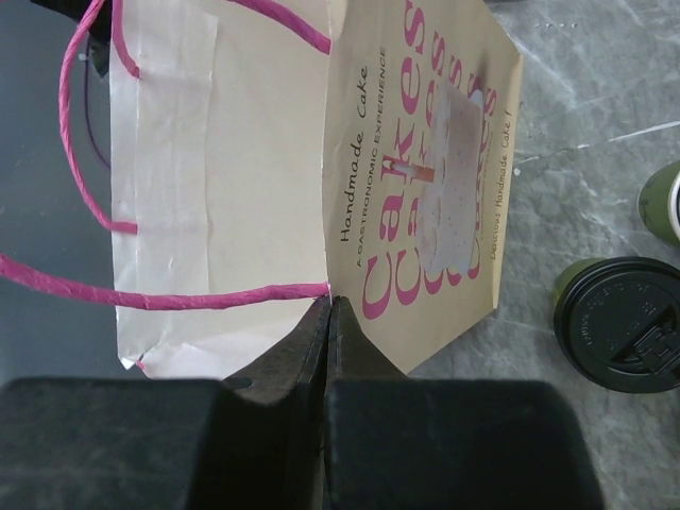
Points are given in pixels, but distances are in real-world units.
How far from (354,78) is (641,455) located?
1.416 ft

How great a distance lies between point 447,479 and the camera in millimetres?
29

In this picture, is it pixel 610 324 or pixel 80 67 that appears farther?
pixel 80 67

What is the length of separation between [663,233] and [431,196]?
0.215 metres

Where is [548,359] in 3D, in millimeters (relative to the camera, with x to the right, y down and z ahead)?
(188, 100, 390)

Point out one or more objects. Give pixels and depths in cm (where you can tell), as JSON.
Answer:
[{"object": "paper bag", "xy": [224, 159]}, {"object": "takeout coffee", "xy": [622, 324], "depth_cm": 26.4}]

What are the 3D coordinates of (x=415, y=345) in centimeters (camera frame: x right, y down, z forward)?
(3.2, 4.4, 19.8)

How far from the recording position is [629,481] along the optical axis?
1.249 ft

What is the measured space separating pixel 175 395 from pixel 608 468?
1.555 feet

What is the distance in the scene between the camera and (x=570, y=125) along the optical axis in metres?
0.361

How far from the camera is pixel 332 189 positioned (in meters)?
0.134

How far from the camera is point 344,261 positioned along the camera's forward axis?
0.144 metres

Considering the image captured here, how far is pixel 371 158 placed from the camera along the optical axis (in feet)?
0.486

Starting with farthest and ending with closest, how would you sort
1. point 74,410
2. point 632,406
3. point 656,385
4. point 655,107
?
point 632,406, point 655,107, point 656,385, point 74,410

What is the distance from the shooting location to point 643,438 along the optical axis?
37.3 cm

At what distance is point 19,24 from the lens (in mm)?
540

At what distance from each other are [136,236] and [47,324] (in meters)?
0.475

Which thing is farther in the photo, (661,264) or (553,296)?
(553,296)
